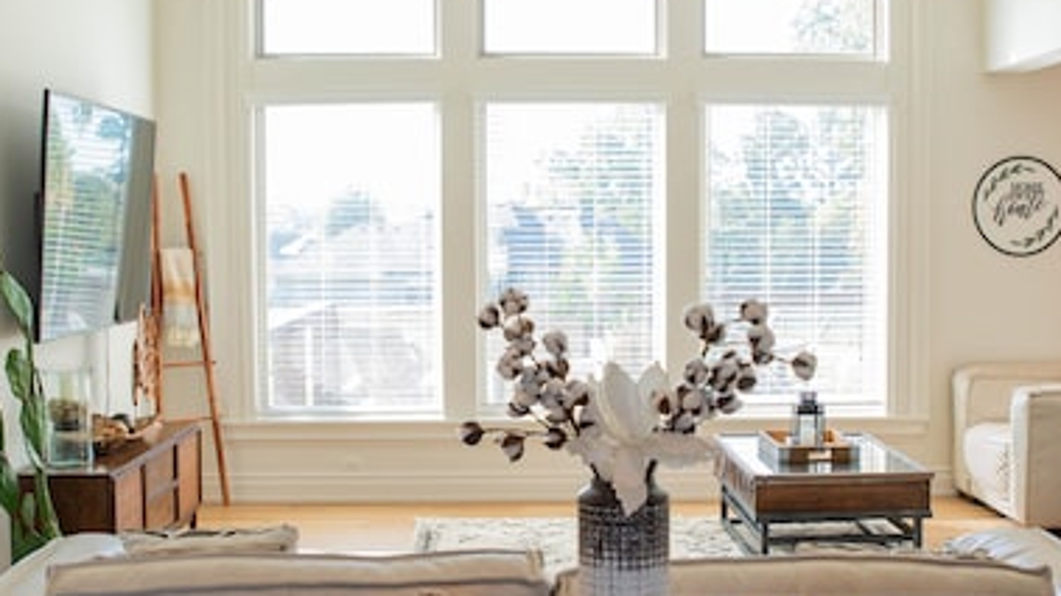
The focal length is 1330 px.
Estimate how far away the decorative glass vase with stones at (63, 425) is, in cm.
489.8
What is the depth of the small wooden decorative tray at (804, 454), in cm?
537.1
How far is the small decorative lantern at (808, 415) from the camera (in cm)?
554.7
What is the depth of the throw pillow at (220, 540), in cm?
269.9
